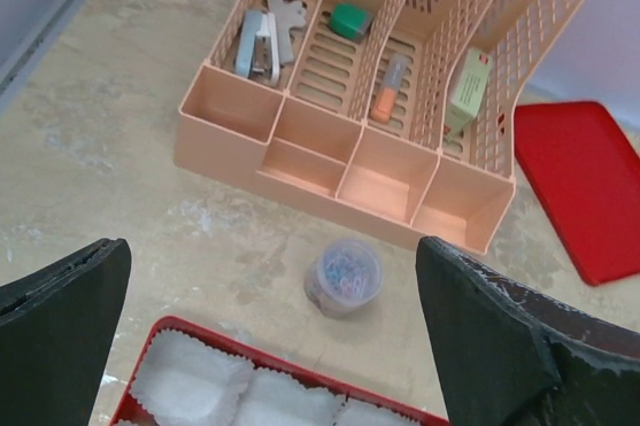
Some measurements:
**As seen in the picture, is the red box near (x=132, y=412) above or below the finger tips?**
below

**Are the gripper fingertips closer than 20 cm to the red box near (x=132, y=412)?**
nope

